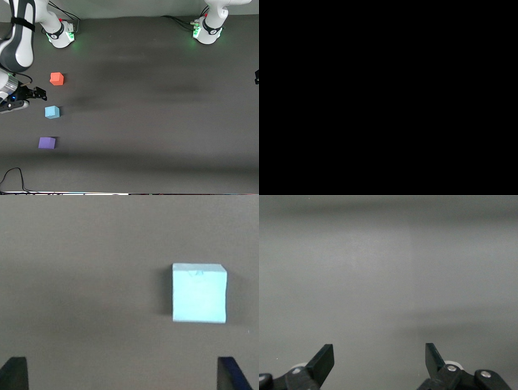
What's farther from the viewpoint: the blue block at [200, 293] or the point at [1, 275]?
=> point at [1, 275]
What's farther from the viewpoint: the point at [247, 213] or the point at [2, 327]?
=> point at [2, 327]
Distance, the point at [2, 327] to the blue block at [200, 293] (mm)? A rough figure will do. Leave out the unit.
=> 287
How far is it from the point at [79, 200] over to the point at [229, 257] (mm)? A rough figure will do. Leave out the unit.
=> 210
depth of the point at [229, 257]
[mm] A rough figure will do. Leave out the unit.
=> 414
